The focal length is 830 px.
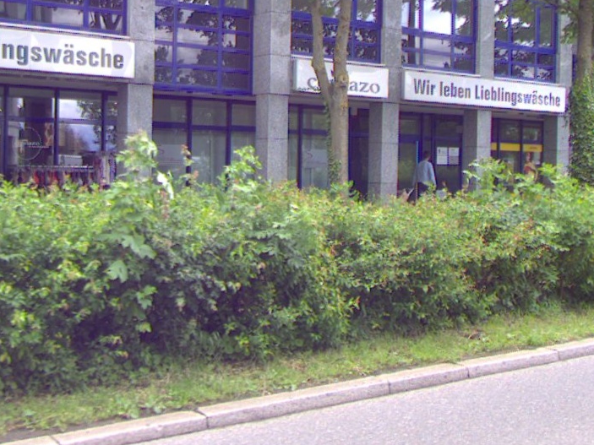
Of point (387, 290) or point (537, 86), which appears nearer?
point (387, 290)

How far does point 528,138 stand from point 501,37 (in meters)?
6.38

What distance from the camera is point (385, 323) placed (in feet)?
24.8

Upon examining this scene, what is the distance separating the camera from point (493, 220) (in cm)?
871

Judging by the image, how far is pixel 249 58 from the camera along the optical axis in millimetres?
19468

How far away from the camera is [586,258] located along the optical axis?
9628mm

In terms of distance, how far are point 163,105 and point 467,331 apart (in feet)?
47.8

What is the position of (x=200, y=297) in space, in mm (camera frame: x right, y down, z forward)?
(-691, 512, 5928)

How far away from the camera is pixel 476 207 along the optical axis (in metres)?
8.44

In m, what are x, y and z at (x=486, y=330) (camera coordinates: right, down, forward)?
(1.60, 0.90, 7.87)

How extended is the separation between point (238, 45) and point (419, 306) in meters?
12.7

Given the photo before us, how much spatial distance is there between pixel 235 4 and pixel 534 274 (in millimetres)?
12613

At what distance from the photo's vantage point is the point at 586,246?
9.72 meters

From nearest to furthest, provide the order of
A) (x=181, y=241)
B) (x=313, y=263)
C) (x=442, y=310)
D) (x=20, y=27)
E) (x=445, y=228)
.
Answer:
1. (x=181, y=241)
2. (x=313, y=263)
3. (x=445, y=228)
4. (x=442, y=310)
5. (x=20, y=27)

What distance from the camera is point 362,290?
7.48m

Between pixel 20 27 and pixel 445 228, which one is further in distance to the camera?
pixel 20 27

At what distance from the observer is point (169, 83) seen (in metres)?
18.1

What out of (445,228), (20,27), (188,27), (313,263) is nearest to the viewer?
(313,263)

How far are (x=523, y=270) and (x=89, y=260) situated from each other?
16.7ft

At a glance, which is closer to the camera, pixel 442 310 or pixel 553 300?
pixel 442 310

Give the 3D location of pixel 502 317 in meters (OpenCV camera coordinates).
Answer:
(1.88, 0.84, 8.51)

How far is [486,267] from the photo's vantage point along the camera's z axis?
28.8ft

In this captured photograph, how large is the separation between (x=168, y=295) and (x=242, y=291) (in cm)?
98
